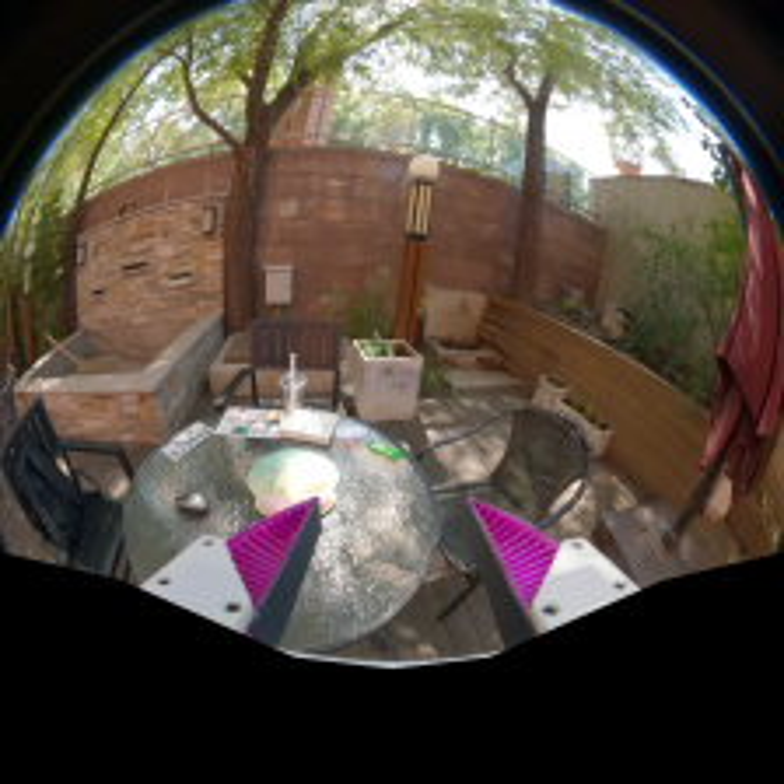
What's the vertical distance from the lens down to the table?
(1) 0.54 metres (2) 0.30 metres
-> 1
